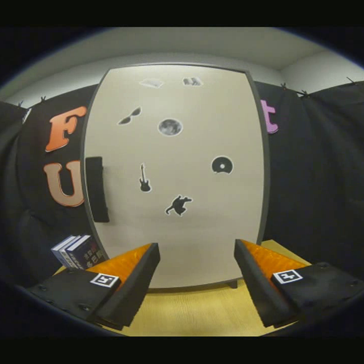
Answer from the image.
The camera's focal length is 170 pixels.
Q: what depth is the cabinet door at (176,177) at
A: about 26.9 cm
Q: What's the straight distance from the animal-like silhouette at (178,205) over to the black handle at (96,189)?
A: about 14.2 cm
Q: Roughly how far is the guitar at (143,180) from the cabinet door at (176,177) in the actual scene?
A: about 5.5 cm
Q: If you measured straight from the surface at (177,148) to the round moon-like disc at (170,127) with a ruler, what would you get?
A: about 4.3 cm
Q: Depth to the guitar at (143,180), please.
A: about 26.5 cm
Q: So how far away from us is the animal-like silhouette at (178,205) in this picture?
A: about 27.4 cm
